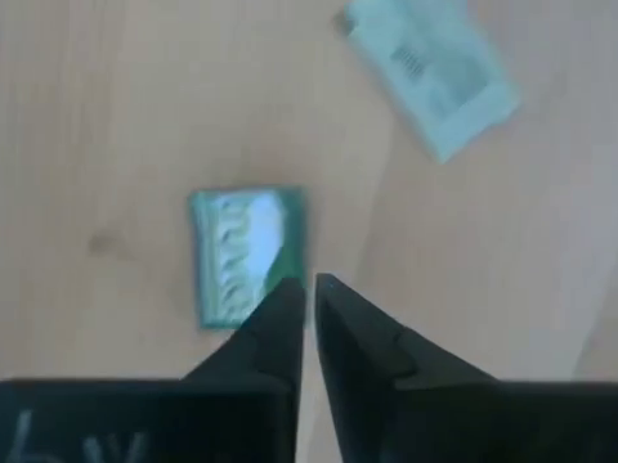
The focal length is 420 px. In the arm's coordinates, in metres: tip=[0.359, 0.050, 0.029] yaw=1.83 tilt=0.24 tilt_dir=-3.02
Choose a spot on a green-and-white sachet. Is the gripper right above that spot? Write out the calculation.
Green-and-white sachet: pixel (241, 252)
Going straight down, the gripper lands at: (288, 269)
Gap right in the image ≈ -0.016 m
Gap up in the image ≈ 0.006 m
Image right, in the arm's axes = (cos(yaw), sin(yaw)) = (cos(1.83), sin(1.83)) = (-0.256, 0.967)
Image up, in the arm's axes = (-sin(yaw), cos(yaw)) = (-0.967, -0.256)
Move = gap right · image right + gap up · image up = -0.016 · (-0.256, 0.967) + 0.006 · (-0.967, -0.256) = (-0.002, -0.017) m
Goal = tip + move = (0.359, 0.050) + (-0.002, -0.017) = (0.357, 0.033) m
Length of the move = √((-0.002)² + (-0.017)²) = 0.017 m
Lined up (within 0.02 m)? 0.017 < 0.02, so yes
